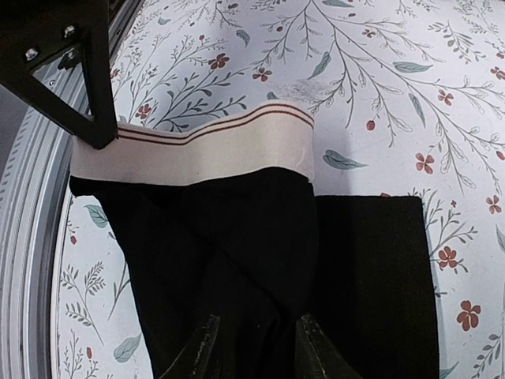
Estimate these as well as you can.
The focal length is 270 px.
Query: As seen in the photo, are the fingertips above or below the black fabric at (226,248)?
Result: Below
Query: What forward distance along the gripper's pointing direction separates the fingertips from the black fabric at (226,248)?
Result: 5 centimeters
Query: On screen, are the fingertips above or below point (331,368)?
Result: Above
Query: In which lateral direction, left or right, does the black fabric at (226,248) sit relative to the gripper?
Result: Left
